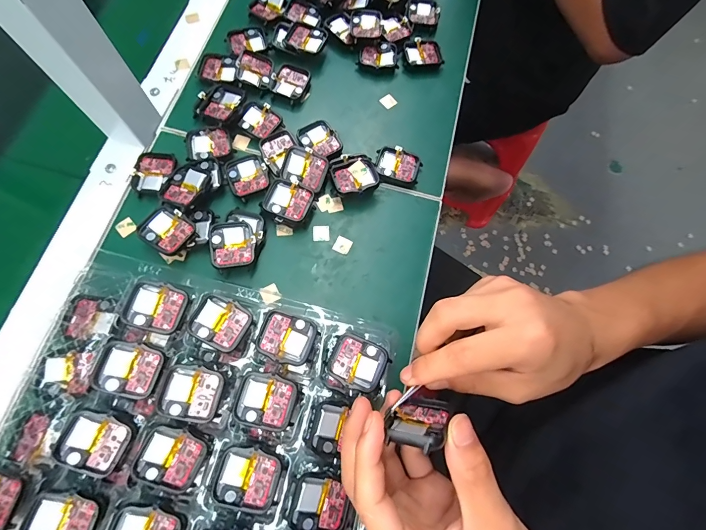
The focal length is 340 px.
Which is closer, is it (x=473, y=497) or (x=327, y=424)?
(x=473, y=497)

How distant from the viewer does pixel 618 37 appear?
0.391m

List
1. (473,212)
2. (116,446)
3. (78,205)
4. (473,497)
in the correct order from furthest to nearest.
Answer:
(473,212), (78,205), (116,446), (473,497)

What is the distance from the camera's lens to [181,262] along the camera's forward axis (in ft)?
1.030

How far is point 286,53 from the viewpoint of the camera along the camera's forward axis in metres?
0.381

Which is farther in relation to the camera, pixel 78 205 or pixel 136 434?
pixel 78 205

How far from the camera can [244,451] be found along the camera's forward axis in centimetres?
24.7

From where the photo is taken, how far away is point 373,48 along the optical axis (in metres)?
0.391

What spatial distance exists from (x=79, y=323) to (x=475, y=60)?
0.721 metres

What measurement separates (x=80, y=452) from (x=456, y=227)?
1112 millimetres

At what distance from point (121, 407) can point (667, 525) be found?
40.3 centimetres

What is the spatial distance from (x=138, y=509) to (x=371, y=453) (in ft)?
0.572

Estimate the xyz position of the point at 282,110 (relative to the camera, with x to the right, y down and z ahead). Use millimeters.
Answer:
(-77, -169, 373)

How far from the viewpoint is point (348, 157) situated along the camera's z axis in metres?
0.343

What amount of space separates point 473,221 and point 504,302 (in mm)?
1032

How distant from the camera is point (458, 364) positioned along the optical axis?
0.669 feet

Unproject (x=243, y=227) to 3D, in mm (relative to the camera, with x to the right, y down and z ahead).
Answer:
(-100, -35, 311)

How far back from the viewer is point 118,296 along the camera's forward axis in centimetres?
28.7

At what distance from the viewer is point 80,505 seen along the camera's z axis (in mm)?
233

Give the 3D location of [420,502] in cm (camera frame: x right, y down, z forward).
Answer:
(4.3, 15.0, 21.6)

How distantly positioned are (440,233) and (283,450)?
3.246ft

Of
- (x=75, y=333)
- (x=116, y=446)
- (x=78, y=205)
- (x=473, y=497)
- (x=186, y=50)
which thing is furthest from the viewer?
(x=186, y=50)

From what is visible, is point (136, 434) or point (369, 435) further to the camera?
point (136, 434)
